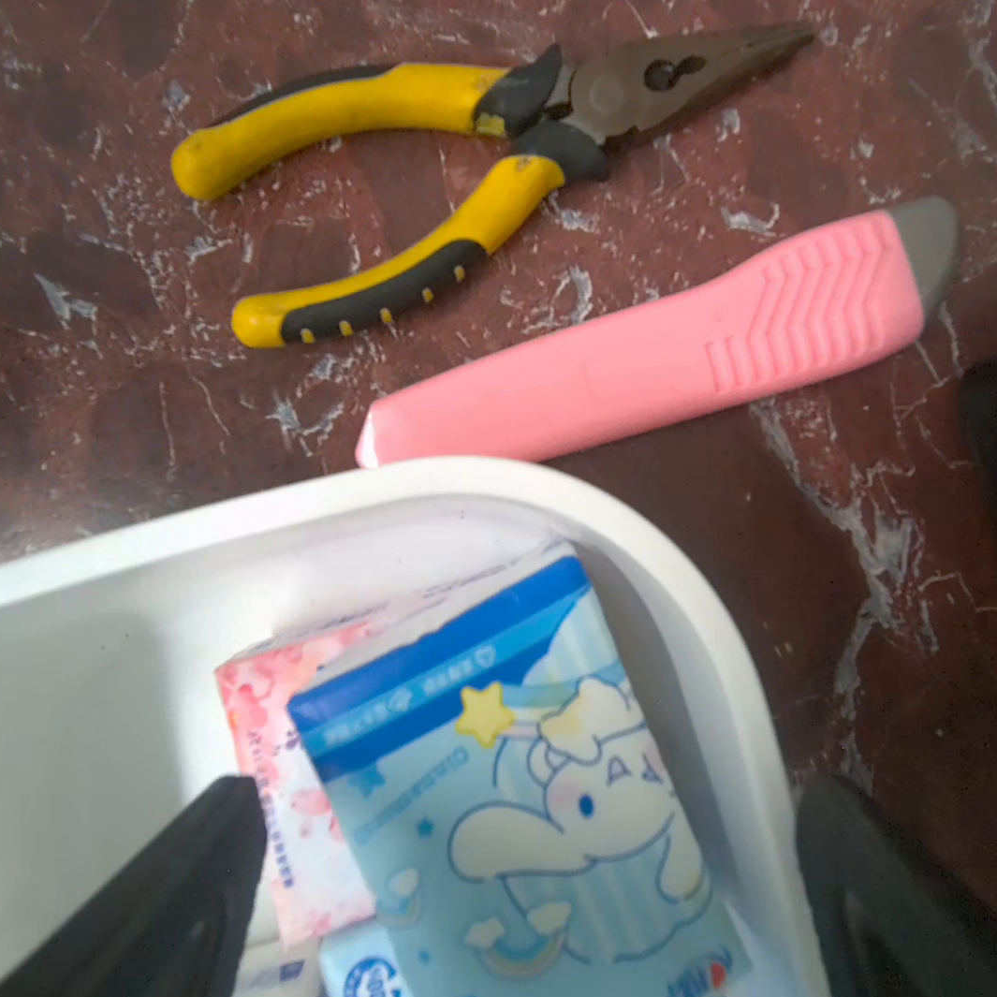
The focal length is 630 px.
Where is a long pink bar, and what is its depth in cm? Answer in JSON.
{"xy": [813, 310], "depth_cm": 15.3}
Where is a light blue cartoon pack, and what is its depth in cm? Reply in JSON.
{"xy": [481, 747], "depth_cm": 9.9}
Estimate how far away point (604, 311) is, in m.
0.165
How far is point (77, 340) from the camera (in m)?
0.156
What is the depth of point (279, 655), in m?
0.126
